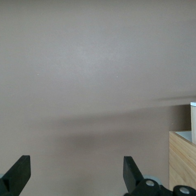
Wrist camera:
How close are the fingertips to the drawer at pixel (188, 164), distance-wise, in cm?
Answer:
Something like 43.7 cm.
